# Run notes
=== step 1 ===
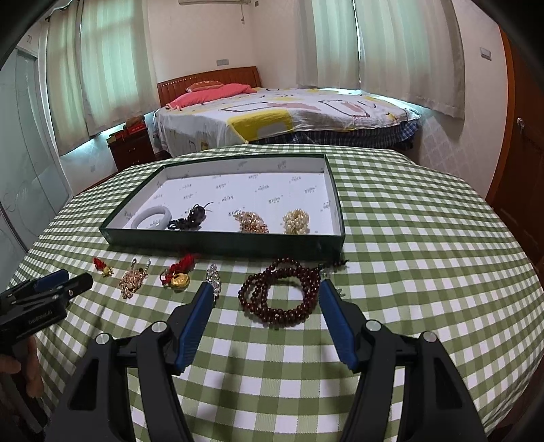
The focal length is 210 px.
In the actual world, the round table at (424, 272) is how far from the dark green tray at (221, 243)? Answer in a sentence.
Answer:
As the crow flies, the round table at (424, 272) to the dark green tray at (221, 243) is 8.8 inches.
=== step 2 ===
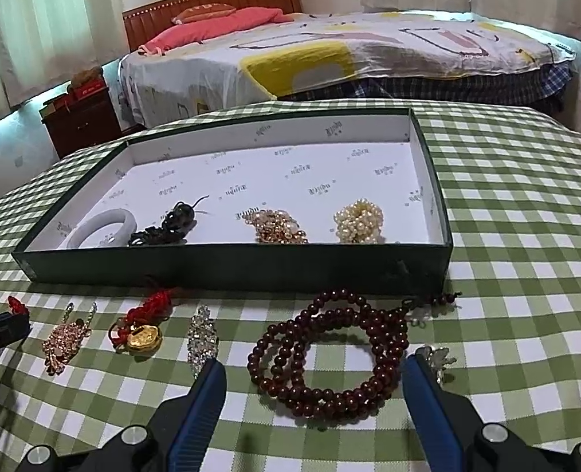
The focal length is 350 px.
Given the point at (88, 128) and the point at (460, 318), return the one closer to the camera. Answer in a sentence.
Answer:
Weighing the point at (88, 128) against the point at (460, 318) for camera distance, the nearer is the point at (460, 318).
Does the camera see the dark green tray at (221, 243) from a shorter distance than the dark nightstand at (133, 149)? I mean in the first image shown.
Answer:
Yes.
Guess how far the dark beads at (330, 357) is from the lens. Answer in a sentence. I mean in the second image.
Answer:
The camera depth at the dark beads at (330, 357) is 6.1 inches.
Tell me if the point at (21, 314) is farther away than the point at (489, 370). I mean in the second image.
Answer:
Yes.
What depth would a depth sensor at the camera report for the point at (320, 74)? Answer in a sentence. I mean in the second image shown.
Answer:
The point at (320, 74) is at a depth of 23.5 inches.
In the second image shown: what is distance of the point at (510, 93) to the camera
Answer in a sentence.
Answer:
From the lens, the point at (510, 93) is about 35.6 inches away.
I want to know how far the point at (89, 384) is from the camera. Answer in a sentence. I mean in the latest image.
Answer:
From the look of it, the point at (89, 384) is 6.3 inches from the camera.
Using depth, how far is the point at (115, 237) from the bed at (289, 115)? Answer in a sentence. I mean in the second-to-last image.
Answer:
The direct distance between the point at (115, 237) and the bed at (289, 115) works out to 24.0 inches.
